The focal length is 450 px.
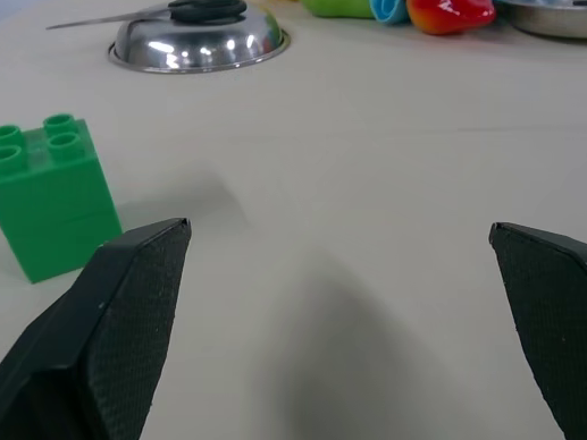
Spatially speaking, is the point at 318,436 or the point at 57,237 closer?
the point at 318,436

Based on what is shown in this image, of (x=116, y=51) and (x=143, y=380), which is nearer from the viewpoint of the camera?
(x=143, y=380)

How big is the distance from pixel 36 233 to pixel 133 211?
42 mm

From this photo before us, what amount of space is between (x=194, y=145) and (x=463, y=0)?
0.266m

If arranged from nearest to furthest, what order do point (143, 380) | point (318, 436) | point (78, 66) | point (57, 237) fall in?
point (143, 380) → point (318, 436) → point (57, 237) → point (78, 66)

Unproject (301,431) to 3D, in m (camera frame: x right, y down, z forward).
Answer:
(0.002, 0.052, 0.110)

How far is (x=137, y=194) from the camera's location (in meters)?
0.197

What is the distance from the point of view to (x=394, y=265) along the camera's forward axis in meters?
0.156

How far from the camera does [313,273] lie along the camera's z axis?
6.07 inches

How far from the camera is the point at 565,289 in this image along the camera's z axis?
0.073m

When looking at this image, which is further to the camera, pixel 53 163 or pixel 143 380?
pixel 53 163

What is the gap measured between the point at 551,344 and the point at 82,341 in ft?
0.245

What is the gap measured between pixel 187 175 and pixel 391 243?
10.0 centimetres

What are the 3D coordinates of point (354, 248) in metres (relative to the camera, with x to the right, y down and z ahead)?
(0.022, 0.011, 0.164)

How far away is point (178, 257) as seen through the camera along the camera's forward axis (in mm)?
97

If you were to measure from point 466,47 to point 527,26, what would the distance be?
72 mm

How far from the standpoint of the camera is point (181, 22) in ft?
1.170

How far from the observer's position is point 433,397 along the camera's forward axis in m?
0.114

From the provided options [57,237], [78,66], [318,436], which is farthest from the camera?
[78,66]

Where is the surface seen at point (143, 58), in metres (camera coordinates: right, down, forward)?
(-0.114, -0.124, 0.342)

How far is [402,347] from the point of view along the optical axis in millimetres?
129

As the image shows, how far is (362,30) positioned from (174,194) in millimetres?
282

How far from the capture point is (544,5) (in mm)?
355
